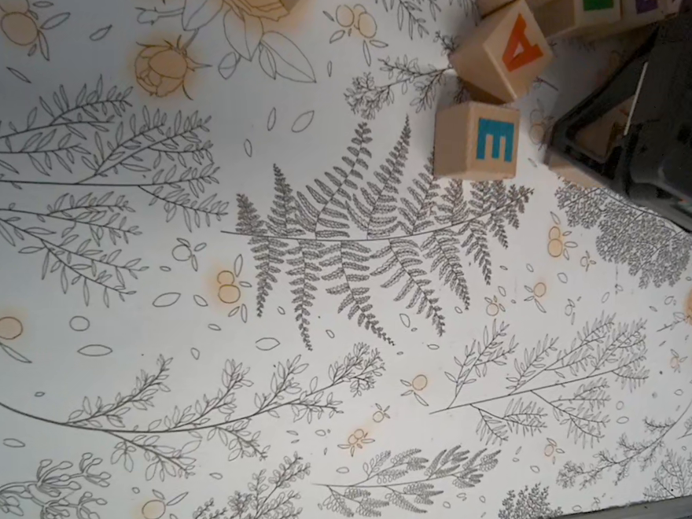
**Question:** Which lies at a shorter distance from the camera: the spot at (629, 277) or the spot at (97, 329)?
**Answer:** the spot at (97, 329)

**Question:** Can you tell me which is farther away, the spot at (136, 480) or the spot at (441, 31)?
**Answer:** the spot at (441, 31)

**Question:** Estimate depth: the spot at (19, 380). (in cm)
**Answer:** 21.1 cm

**Question:** Tell me the distance between the spot at (19, 380) and the spot at (629, 277). (in cm)
**Answer:** 32.6 cm

**Question:** From this vantage point, how far off is the spot at (255, 292)? (in cm)
**Answer:** 24.0 cm

**Question:** Quick one: depth of the spot at (241, 206)? (in cm)
**Answer:** 23.7 cm

